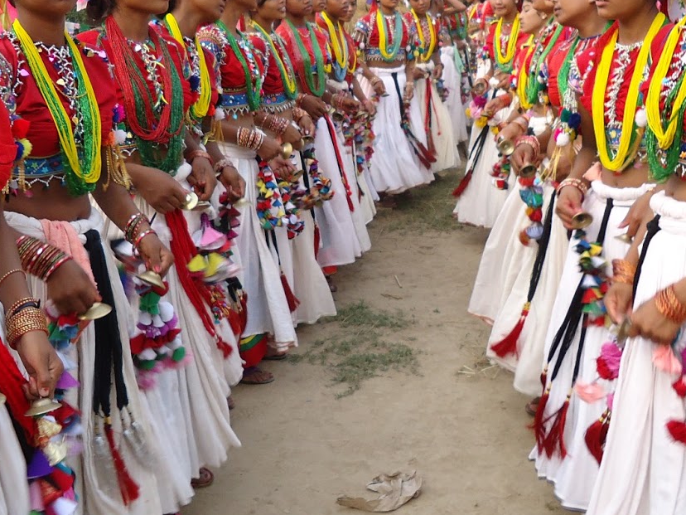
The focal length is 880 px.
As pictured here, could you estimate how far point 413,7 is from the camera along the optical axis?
9871mm

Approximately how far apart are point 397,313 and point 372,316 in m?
0.18

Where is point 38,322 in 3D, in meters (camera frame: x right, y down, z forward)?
(-0.79, 0.16, 2.29)

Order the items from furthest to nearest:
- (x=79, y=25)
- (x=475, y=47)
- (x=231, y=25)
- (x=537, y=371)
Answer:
1. (x=475, y=47)
2. (x=79, y=25)
3. (x=231, y=25)
4. (x=537, y=371)

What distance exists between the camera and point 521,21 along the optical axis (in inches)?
248

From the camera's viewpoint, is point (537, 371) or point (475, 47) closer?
point (537, 371)

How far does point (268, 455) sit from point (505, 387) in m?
1.44

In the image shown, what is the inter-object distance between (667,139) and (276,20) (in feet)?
12.6

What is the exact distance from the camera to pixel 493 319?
17.7 ft

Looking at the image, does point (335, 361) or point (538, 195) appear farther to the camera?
point (335, 361)

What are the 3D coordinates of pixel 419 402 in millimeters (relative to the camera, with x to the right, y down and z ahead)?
(410, 770, 4812)

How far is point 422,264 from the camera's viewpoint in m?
7.40

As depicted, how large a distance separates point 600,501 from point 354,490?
4.76 ft

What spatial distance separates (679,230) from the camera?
2.54 meters

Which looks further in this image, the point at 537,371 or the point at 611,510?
the point at 537,371

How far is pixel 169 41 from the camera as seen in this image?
12.7 feet

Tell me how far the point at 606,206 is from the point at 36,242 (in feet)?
7.53

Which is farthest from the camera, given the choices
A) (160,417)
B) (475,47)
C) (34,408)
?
(475,47)

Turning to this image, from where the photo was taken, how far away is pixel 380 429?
4.51 meters

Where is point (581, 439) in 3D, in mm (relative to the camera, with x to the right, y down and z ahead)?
(939, 713, 3560)

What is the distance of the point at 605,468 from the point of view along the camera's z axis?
8.90ft

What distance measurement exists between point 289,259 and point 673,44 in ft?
11.2

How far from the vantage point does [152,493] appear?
3.11 m
